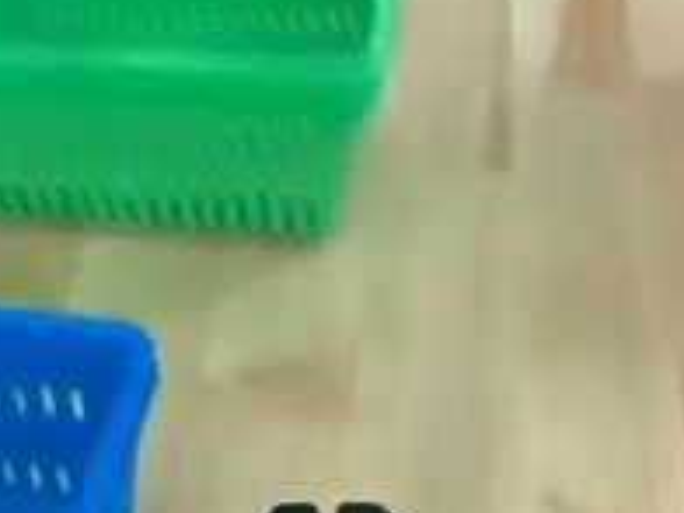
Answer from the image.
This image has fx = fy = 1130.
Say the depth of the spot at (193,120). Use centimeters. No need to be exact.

32 cm

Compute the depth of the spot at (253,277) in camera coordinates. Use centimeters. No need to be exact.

35 cm

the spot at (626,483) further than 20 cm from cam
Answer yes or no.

yes

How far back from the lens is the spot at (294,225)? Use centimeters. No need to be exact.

35 cm

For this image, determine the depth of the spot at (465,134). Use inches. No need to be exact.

16 in

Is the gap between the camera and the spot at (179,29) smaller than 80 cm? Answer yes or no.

yes

